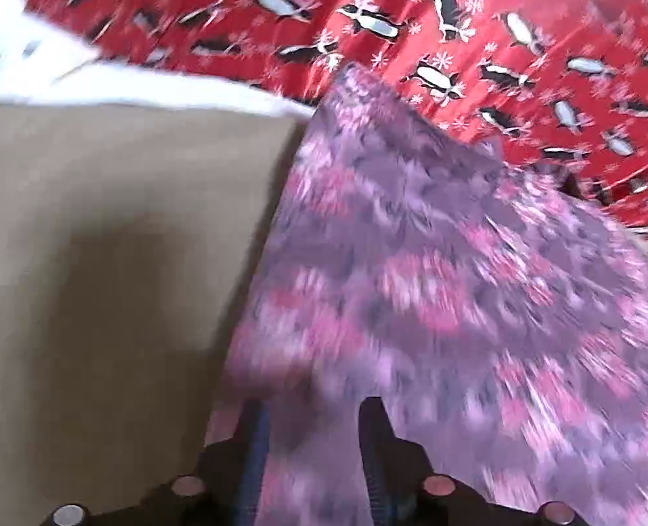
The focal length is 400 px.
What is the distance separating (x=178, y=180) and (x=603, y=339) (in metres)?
0.317

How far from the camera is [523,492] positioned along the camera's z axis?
0.166 metres

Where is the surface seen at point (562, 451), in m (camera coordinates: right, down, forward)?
(0.141, 0.106, 0.186)

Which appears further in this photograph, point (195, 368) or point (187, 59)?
point (187, 59)

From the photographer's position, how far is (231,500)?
71mm

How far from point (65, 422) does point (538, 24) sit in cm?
44.9

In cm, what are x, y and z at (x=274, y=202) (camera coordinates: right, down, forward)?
(-3.0, -3.7, 24.1)

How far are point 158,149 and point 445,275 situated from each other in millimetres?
199

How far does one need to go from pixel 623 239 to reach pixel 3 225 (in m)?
0.530

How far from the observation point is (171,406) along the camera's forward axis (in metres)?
0.160

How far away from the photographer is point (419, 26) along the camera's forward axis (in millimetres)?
316

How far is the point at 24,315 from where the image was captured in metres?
0.157

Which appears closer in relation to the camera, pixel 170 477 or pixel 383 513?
pixel 383 513

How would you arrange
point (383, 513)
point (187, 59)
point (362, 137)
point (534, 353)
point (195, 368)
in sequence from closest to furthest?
point (383, 513), point (195, 368), point (534, 353), point (362, 137), point (187, 59)

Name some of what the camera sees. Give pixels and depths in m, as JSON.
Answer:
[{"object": "purple-pink patterned small garment", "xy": [464, 322], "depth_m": 0.216}]

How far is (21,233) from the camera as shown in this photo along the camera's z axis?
0.183 metres

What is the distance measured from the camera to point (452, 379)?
0.638 feet

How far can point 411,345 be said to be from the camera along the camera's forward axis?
199mm
